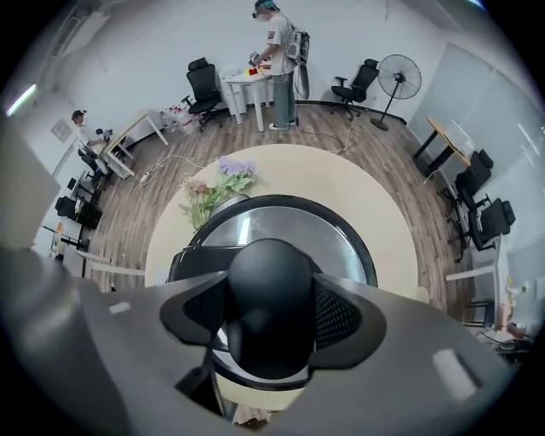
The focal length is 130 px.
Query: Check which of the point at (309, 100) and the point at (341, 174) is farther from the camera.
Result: the point at (309, 100)
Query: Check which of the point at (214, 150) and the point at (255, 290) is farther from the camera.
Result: the point at (214, 150)
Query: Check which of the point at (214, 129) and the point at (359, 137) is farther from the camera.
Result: the point at (214, 129)
